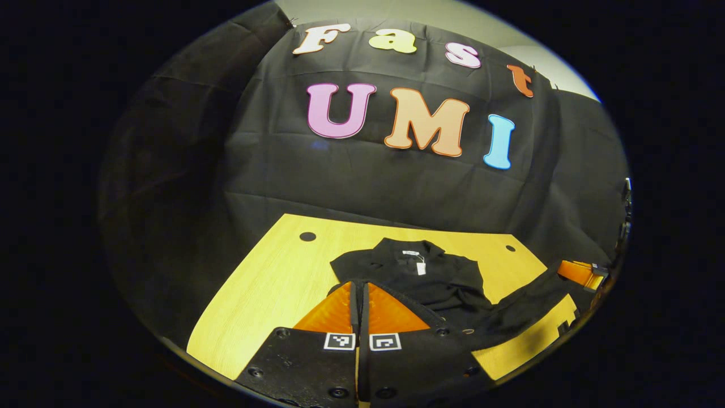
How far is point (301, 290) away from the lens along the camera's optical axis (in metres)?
0.320

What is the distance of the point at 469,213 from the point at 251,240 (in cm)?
113.6

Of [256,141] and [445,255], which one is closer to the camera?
[445,255]

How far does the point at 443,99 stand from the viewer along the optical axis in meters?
0.551

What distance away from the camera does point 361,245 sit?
0.522m

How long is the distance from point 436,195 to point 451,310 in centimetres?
56.3

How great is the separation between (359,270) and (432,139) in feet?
1.981

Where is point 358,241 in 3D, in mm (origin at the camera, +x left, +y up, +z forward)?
(11, -122, 541)

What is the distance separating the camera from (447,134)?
612 mm

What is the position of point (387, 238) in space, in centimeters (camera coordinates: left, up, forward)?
(-7.5, -11.1, 53.4)

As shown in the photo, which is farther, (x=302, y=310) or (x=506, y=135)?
(x=506, y=135)

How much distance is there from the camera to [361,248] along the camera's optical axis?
50.7 cm

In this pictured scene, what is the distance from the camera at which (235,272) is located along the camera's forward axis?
12.48 inches

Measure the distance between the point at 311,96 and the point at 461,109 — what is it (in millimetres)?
633

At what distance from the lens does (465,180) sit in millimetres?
683

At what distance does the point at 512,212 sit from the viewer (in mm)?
625

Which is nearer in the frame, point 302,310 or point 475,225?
point 302,310
